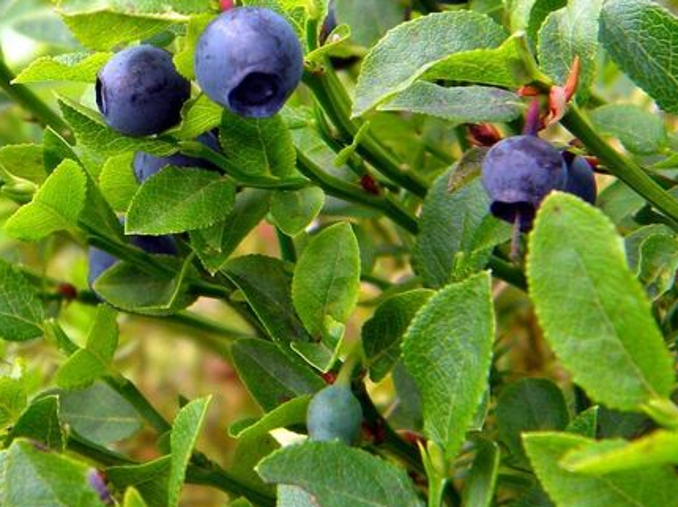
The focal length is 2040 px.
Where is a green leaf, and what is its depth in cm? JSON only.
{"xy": [595, 306], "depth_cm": 14.3}
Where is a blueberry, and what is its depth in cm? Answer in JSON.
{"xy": [249, 60], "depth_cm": 14.5}
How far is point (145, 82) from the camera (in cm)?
15.6
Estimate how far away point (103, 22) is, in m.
0.154
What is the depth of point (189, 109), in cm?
16.1
